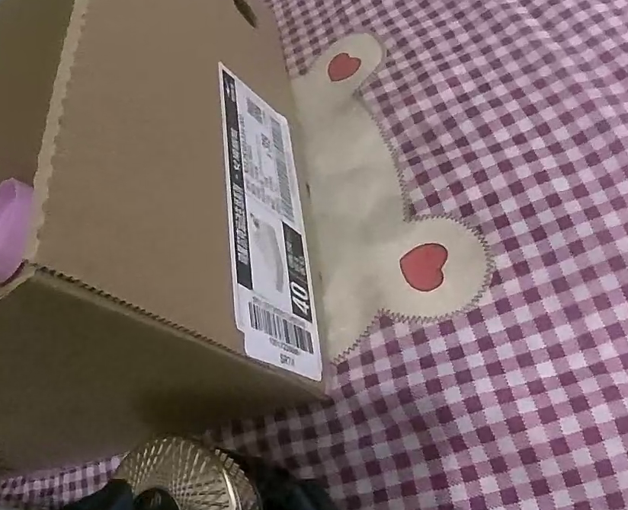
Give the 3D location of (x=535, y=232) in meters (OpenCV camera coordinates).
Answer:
(0.067, -0.009, 0.164)

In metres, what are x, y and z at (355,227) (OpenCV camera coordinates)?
(0.015, -0.010, 0.202)

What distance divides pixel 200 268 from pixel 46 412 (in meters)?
0.073

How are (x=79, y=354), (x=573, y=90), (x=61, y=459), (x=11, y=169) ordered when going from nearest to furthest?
(x=79, y=354) → (x=573, y=90) → (x=61, y=459) → (x=11, y=169)

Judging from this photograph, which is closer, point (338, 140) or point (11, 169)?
point (338, 140)

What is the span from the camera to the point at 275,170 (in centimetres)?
20.1

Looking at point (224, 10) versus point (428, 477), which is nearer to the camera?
point (428, 477)

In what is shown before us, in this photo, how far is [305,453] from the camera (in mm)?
174

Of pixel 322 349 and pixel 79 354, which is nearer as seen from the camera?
pixel 79 354

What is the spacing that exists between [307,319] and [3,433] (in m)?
0.115

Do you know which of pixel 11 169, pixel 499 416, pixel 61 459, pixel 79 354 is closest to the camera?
pixel 79 354

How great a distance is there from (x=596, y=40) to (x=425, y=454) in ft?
0.503

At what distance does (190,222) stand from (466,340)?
85mm

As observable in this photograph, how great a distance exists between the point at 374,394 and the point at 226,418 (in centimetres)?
5.1

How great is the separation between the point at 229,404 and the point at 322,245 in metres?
0.068

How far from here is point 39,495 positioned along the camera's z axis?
235mm

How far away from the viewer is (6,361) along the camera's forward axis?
12.2 cm

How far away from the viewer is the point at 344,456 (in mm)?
166

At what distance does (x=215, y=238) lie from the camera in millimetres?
150

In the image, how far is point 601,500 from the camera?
0.400 feet

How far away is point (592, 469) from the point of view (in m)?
0.127

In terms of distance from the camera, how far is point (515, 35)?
197 mm

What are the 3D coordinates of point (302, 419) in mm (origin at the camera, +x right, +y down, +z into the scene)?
(-3, 53, 180)
